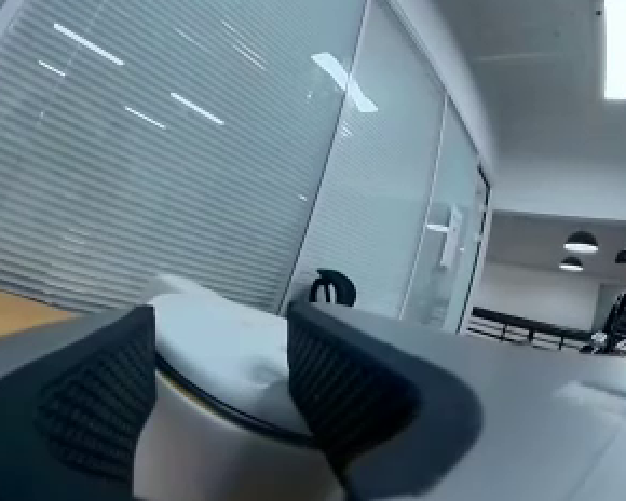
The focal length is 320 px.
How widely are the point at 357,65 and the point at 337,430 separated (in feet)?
4.790

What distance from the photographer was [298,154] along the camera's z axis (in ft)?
3.661

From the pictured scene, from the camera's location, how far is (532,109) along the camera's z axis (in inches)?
133.45

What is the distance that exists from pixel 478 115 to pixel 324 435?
3.511m

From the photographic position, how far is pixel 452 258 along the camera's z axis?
282.3 centimetres

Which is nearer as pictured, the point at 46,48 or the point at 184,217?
the point at 46,48

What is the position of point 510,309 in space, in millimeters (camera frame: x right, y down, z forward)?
(2887, 972, 4791)

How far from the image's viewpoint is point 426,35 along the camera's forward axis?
1833 mm

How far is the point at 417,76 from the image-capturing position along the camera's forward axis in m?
1.788

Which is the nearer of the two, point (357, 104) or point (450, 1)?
point (357, 104)

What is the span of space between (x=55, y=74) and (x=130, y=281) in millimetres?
535

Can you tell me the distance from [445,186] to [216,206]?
200.0 cm

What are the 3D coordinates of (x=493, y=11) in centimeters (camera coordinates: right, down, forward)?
(171.7, -193.1, 228.0)

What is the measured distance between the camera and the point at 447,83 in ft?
7.135

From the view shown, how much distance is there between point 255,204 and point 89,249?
51.6 centimetres

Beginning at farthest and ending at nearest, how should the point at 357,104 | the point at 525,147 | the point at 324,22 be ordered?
the point at 525,147 > the point at 357,104 > the point at 324,22

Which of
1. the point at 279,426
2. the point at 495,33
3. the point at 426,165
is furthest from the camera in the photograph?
the point at 495,33

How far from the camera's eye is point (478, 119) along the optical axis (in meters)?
2.946

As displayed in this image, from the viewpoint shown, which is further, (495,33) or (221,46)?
(495,33)

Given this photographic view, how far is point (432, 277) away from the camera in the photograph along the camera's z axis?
2514 millimetres

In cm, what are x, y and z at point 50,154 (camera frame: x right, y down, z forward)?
(-55.2, -17.5, 52.8)

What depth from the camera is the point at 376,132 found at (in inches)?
58.77

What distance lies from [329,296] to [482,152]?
2.800 metres
